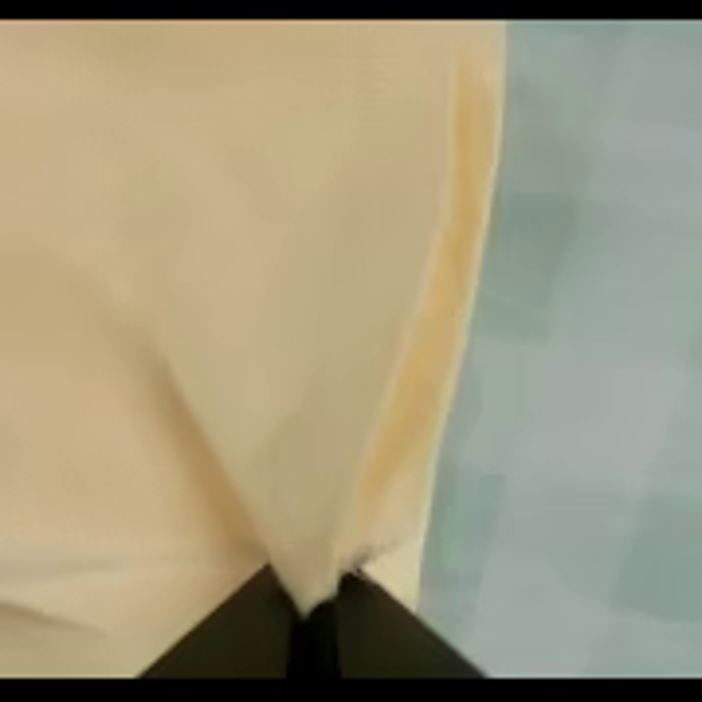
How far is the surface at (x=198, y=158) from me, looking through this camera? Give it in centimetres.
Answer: Around 23.2 cm
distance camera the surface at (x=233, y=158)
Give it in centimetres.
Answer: Around 23.3 cm
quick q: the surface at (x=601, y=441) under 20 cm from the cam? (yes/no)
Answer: No
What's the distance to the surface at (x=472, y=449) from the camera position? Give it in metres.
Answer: Around 0.263 m
